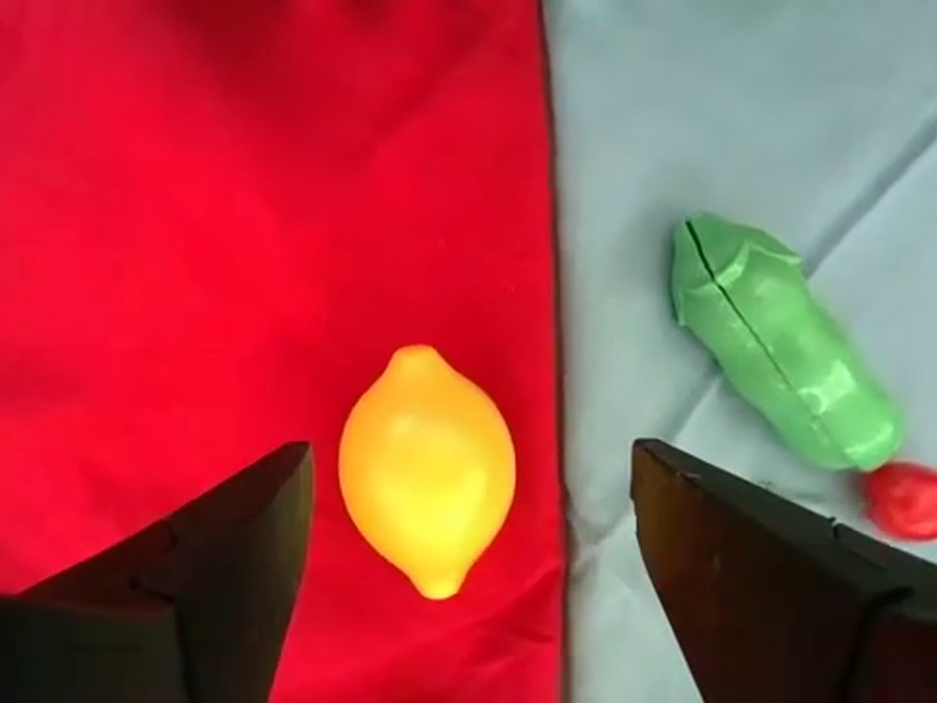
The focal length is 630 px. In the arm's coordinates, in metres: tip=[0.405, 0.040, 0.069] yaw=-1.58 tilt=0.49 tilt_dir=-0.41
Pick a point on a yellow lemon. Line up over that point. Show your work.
Yellow lemon: pixel (426, 469)
Where the gripper would land: (412, 457)
Error right in the picture ~ 0.003 m
Error up in the picture ~ -0.003 m
Picture right, in the arm's axes = (cos(yaw), sin(yaw)) = (cos(-1.58), sin(-1.58)) = (-0.009, -1.000)
Picture up, in the arm's axes = (-sin(yaw), cos(yaw)) = (1.000, -0.009)
Move = error right * picture right + error up * picture up = 0.003 * (-0.009, -1.000) + (-0.003) * (1.000, -0.009) = (-0.003, -0.003) m
New position = tip + move = (0.405, 0.040) + (-0.003, -0.003) = (0.402, 0.037) m
Length of the move = sqrt((-0.003)**2 + (-0.003)**2) = 0.004 m
Lined up before the move (within 0.02 m)? 0.004 < 0.02, so yes
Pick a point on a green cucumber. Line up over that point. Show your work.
Green cucumber: pixel (781, 342)
Where the gripper would land: (412, 457)
Error right in the picture ~ 0.102 m
Error up in the picture ~ 0.028 m
Picture right, in the arm's axes = (cos(yaw), sin(yaw)) = (cos(-1.58), sin(-1.58)) = (-0.009, -1.000)
Picture up, in the arm's axes = (-sin(yaw), cos(yaw)) = (1.000, -0.009)
Move = error right * picture right + error up * picture up = 0.102 * (-0.009, -1.000) + 0.028 * (1.000, -0.009) = (0.027, -0.102) m
New position = tip + move = (0.405, 0.040) + (0.027, -0.102) = (0.432, -0.062) m
Length of the move = sqrt(0.027**2 + (-0.102)**2) = 0.106 m
Lined up before the move (within 0.02 m)? 0.106 >= 0.02, so no
